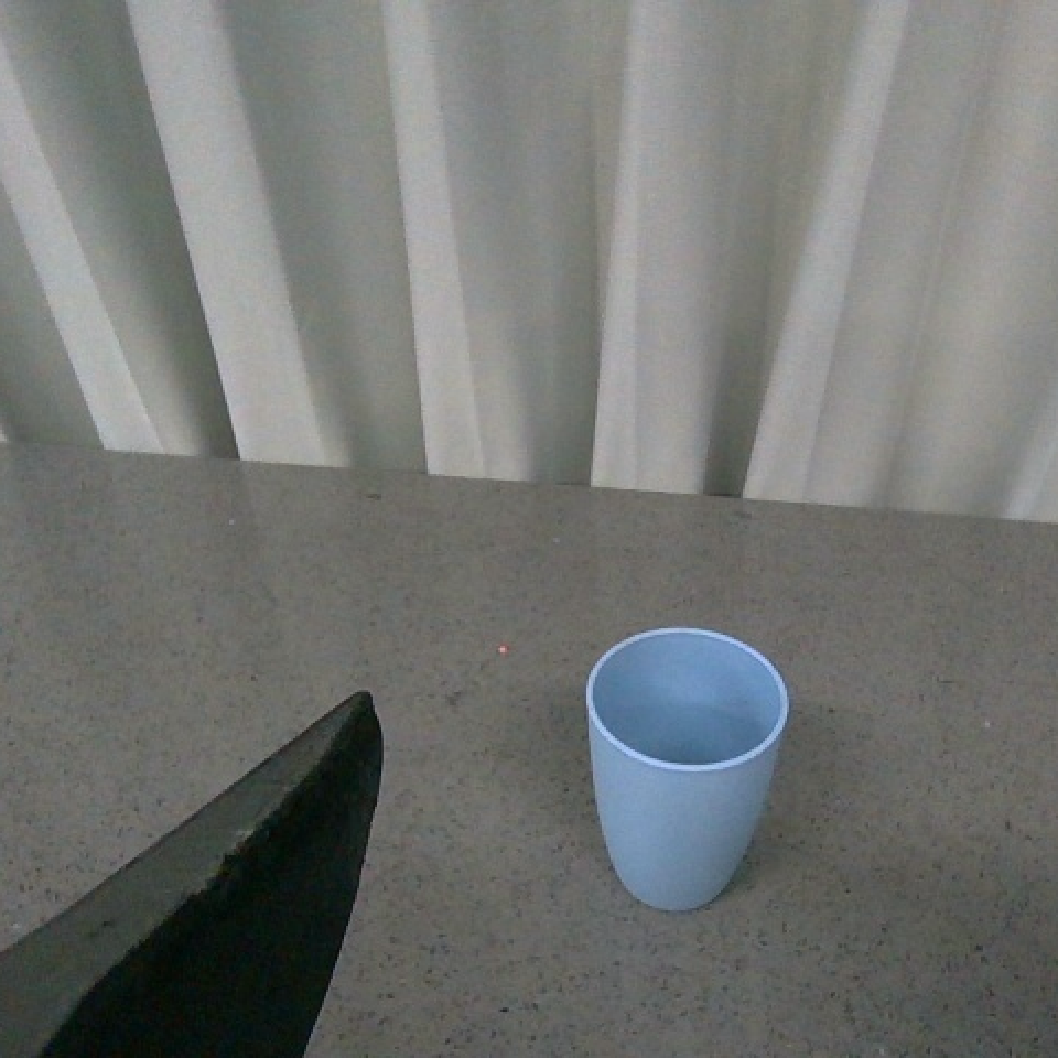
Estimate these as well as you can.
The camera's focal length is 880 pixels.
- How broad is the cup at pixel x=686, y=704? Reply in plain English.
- 6.6cm, roughly.
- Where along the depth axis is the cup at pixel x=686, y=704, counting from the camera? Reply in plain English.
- I'd estimate 38.5cm.
